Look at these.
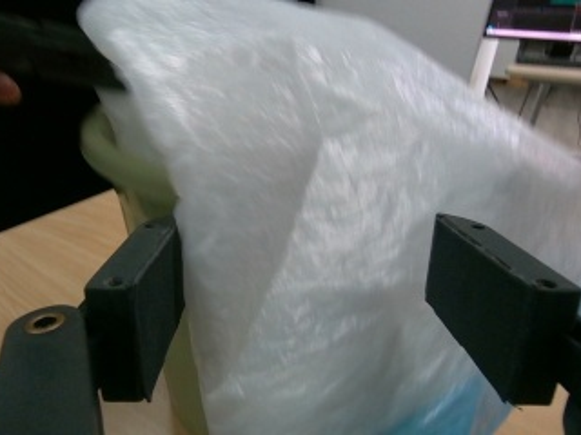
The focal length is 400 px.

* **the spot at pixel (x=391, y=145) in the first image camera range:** 16 cm
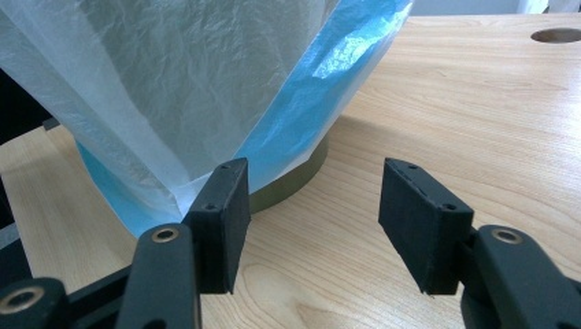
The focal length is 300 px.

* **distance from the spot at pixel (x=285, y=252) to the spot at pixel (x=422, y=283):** 11 cm
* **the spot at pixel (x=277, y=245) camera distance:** 19 cm
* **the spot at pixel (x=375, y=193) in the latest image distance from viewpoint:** 20 cm
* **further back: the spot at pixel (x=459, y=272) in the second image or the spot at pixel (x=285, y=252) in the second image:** the spot at pixel (x=285, y=252) in the second image
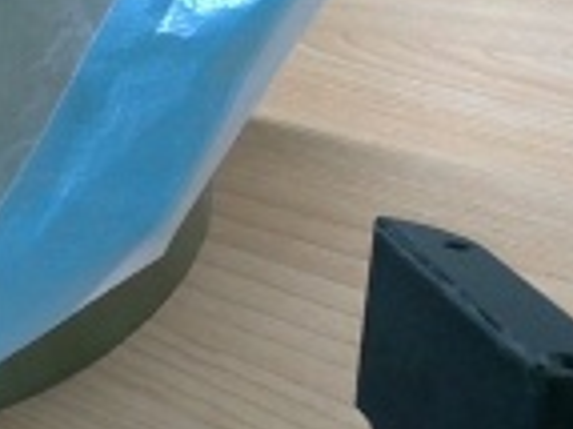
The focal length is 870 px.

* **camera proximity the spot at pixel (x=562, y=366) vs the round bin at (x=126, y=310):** the spot at pixel (x=562, y=366)
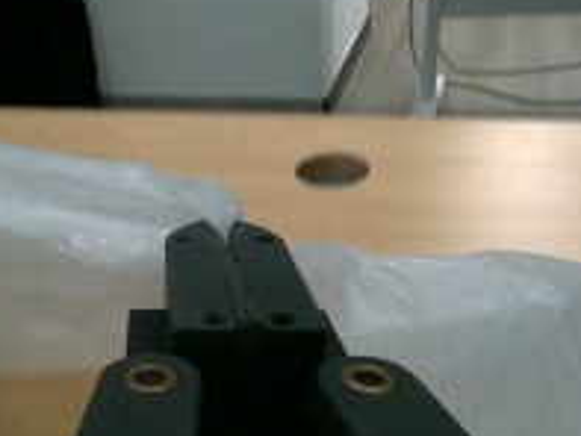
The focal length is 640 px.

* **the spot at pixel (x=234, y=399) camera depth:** 8 cm
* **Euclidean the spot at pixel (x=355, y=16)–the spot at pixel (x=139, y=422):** 229 cm
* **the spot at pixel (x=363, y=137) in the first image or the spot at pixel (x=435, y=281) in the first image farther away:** the spot at pixel (x=363, y=137) in the first image
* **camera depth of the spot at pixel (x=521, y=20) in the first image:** 157 cm
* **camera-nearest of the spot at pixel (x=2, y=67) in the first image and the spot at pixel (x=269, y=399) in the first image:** the spot at pixel (x=269, y=399) in the first image
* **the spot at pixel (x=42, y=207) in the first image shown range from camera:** 117 cm
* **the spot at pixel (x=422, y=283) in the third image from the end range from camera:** 8 cm
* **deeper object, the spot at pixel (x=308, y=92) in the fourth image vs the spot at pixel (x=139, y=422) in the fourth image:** the spot at pixel (x=308, y=92) in the fourth image
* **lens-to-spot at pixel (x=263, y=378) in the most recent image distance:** 8 cm
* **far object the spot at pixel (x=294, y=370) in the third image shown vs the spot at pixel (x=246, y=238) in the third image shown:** the spot at pixel (x=246, y=238) in the third image shown
